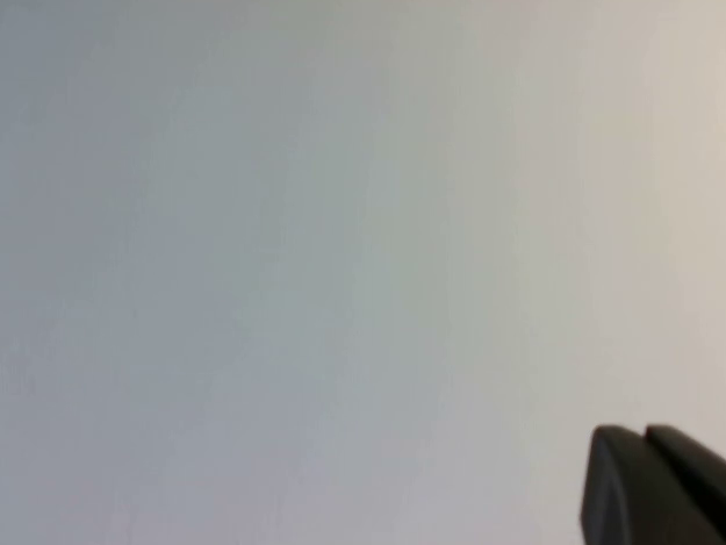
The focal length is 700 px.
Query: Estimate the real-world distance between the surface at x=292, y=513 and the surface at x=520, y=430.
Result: approximately 16.1 centimetres
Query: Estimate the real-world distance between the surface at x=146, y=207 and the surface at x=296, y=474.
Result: approximately 20.5 centimetres
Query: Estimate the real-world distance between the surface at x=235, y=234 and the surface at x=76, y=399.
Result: approximately 15.1 centimetres
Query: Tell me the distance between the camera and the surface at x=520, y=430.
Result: approximately 47.0 centimetres
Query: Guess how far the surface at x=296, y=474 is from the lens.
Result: approximately 46.1 centimetres
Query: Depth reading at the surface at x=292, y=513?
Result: approximately 45.9 centimetres
